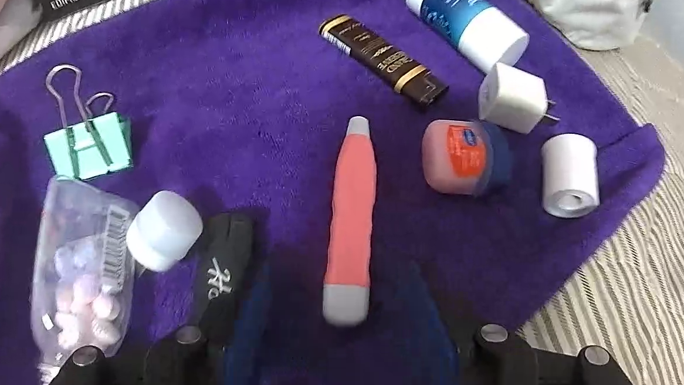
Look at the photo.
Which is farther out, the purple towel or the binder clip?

the purple towel

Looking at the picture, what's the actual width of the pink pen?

1.6 cm

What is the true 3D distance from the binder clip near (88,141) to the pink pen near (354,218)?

11.9 cm

